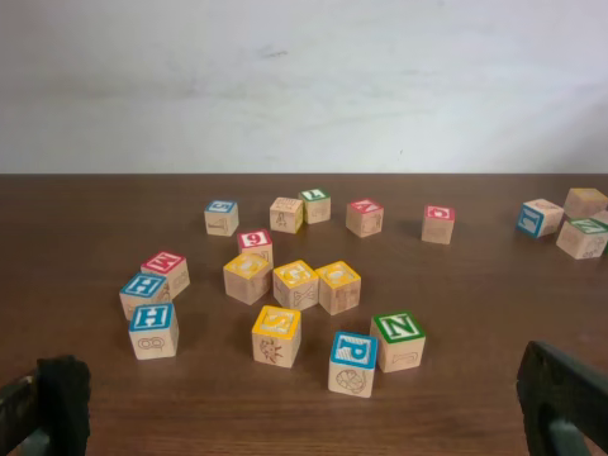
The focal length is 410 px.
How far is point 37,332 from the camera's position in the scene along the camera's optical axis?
336mm

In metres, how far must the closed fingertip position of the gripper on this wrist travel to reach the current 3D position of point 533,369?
0.05

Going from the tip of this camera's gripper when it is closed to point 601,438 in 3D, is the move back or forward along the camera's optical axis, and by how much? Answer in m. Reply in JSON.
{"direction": "back", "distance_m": 0.027}

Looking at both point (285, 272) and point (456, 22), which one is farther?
point (456, 22)

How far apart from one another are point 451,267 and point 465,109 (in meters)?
0.27

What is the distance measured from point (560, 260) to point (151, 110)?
0.55 metres

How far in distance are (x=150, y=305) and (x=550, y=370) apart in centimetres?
29.3

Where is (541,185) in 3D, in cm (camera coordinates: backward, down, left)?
(-59.0, -6.0, -33.6)

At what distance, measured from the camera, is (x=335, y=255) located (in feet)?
1.43

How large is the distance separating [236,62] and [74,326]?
0.38 m

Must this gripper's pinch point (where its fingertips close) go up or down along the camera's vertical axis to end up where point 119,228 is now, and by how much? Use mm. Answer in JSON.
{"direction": "up", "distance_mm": 33}

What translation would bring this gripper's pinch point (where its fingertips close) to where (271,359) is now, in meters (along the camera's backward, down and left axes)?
(-0.212, 0.064, 0.020)

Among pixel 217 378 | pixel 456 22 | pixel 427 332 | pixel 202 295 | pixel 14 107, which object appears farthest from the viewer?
pixel 14 107

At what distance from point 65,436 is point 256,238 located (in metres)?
0.33

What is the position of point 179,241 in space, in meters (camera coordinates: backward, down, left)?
(-0.460, 0.015, 0.141)

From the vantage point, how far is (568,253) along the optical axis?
1.446 ft

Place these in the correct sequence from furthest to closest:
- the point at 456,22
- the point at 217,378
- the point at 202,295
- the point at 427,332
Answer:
the point at 456,22, the point at 202,295, the point at 427,332, the point at 217,378

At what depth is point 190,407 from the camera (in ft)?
0.91

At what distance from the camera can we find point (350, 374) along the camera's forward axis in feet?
0.91

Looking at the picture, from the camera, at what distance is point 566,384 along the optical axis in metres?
0.08

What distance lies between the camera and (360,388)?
282mm

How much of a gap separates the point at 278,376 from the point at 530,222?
0.34 meters

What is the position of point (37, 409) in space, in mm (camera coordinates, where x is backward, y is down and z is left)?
(-74, 34, 50)

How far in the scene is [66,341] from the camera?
0.33m

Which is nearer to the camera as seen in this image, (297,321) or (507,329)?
(297,321)

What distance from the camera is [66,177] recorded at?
0.62 m

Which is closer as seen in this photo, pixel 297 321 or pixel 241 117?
pixel 297 321
